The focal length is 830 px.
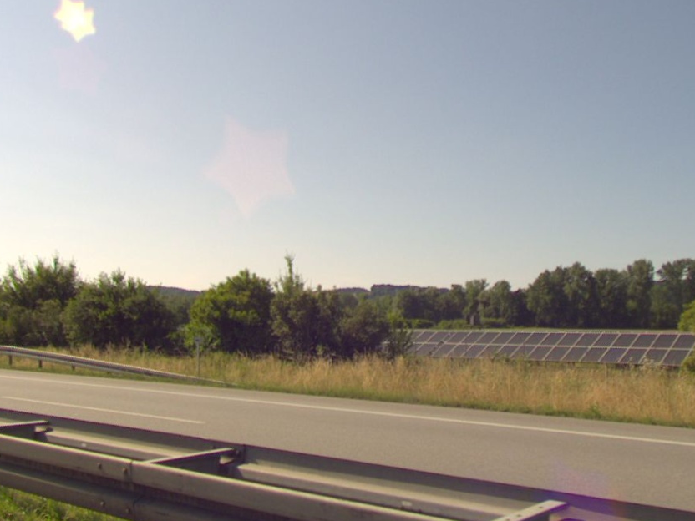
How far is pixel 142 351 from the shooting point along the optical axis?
36.5 m

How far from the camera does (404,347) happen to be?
3206 cm

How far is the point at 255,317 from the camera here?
35.1 m

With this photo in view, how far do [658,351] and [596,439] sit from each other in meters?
32.6

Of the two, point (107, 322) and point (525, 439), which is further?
point (107, 322)

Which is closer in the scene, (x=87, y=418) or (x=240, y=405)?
(x=87, y=418)

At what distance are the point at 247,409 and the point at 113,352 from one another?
26771 mm

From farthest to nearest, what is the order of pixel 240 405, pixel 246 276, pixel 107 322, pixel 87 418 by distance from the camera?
1. pixel 107 322
2. pixel 246 276
3. pixel 240 405
4. pixel 87 418

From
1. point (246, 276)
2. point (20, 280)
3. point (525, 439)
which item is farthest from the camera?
point (20, 280)

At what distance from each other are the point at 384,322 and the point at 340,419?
1804cm

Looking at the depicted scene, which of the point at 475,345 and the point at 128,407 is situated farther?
the point at 475,345

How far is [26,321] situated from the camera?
4478 cm

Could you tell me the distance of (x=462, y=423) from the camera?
13804 mm

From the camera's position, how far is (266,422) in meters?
13.1

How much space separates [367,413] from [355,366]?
12.0 m

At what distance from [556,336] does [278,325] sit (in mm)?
20386

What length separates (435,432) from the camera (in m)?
12.3

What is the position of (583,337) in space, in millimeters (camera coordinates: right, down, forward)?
(12792, 4111, 46029)

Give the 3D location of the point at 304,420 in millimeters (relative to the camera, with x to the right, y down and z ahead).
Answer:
(-725, 2559, 13570)

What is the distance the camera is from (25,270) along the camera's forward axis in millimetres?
49640

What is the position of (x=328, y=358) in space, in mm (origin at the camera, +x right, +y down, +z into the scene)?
(-748, 3594, 31176)

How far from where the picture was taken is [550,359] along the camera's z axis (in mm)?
37742

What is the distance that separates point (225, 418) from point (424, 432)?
11.5ft
